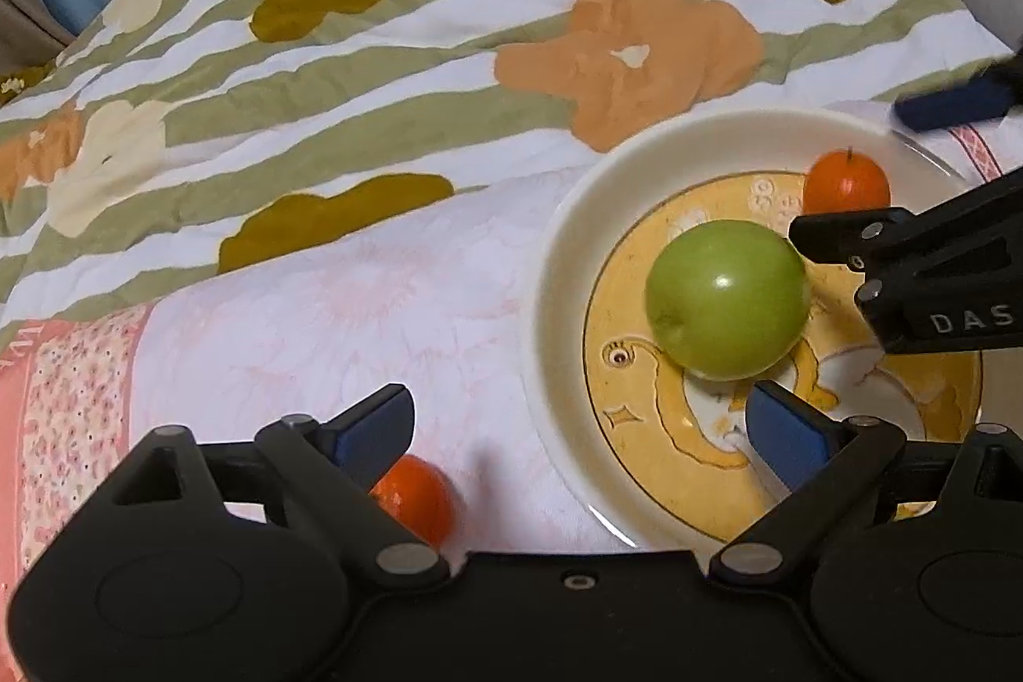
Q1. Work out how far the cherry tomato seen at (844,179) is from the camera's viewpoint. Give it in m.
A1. Approximately 0.211 meters.

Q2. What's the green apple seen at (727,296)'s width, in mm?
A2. Approximately 55 millimeters.

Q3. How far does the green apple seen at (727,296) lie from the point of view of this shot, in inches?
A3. Approximately 6.9 inches.

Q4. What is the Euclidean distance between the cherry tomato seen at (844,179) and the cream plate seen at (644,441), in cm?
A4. Approximately 12.6 centimeters.

